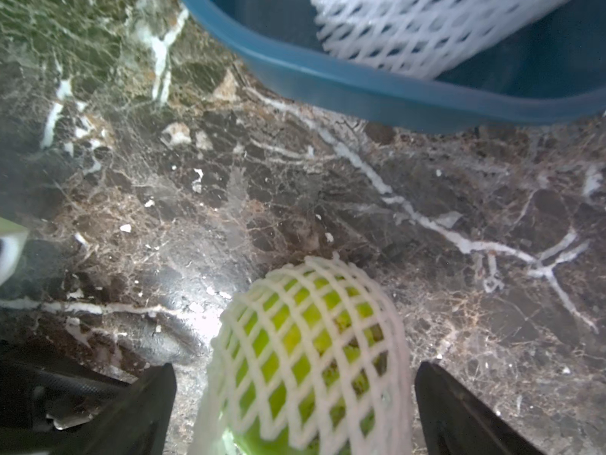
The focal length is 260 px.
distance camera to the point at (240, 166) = 14.3 cm
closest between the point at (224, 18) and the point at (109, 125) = the point at (224, 18)
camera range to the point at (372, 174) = 14.3 cm
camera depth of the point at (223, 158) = 14.2 cm
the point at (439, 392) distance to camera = 8.0 cm
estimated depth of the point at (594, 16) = 10.2 cm
